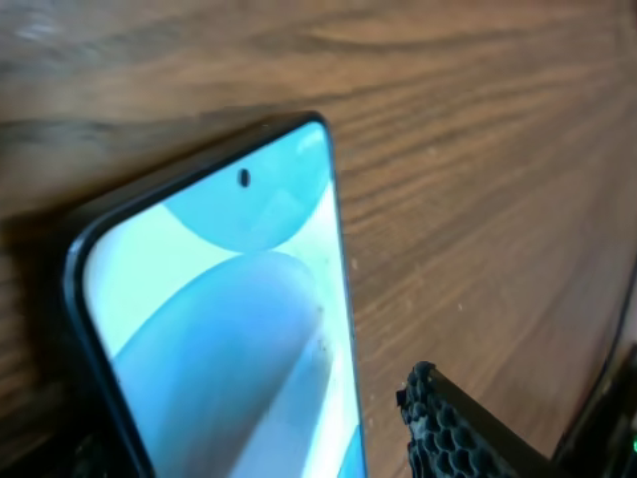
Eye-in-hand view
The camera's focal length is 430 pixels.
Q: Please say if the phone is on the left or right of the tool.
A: Left.
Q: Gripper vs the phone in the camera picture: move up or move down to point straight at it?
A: Up.
